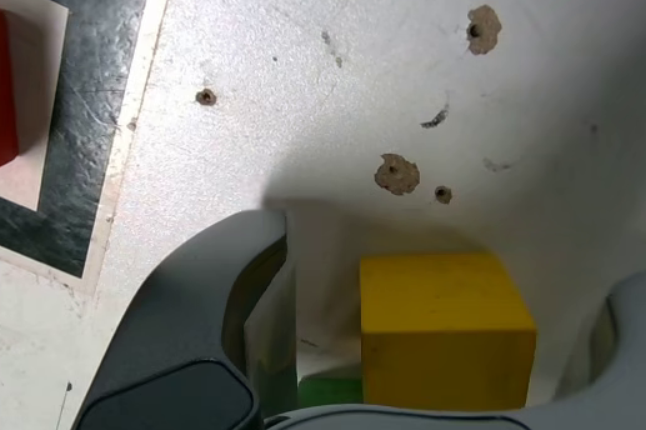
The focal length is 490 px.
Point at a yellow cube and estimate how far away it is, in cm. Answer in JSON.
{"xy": [446, 331], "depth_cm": 11.0}
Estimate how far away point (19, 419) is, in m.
0.200
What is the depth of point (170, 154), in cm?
13.8
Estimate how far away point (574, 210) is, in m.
0.132
